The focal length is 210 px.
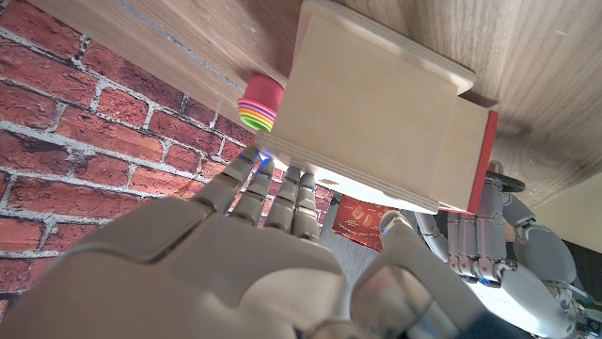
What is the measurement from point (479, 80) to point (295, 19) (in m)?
0.158

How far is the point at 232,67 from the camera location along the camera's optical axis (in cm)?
30.7

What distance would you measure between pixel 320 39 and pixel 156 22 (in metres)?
0.251

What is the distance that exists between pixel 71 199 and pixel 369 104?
61.6 cm

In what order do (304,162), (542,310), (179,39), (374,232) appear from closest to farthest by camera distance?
(304,162) < (542,310) < (179,39) < (374,232)

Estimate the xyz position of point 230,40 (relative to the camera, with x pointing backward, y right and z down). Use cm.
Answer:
(-24.4, -8.6, -14.8)

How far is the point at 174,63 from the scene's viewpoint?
1.235 feet

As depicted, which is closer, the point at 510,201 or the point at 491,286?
the point at 491,286

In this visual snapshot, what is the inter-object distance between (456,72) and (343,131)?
0.320ft

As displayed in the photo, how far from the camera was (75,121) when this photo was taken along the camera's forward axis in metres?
0.423

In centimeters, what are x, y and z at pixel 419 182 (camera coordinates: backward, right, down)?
(-15.1, 8.2, 0.4)

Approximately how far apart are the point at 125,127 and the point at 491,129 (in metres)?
0.652

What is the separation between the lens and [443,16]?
131mm

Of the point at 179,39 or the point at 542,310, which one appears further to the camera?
the point at 179,39

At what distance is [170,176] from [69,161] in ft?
0.609

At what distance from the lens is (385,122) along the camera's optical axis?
0.495 ft

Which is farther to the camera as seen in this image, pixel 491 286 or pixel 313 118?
pixel 491 286

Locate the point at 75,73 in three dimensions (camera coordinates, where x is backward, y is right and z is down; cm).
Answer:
(-40.7, -44.5, -18.5)

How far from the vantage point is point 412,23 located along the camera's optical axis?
0.143m

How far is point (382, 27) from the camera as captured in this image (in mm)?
151

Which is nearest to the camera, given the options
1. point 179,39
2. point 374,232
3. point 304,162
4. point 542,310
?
point 304,162

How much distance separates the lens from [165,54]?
35.2 centimetres

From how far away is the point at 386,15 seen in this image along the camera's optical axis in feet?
0.474
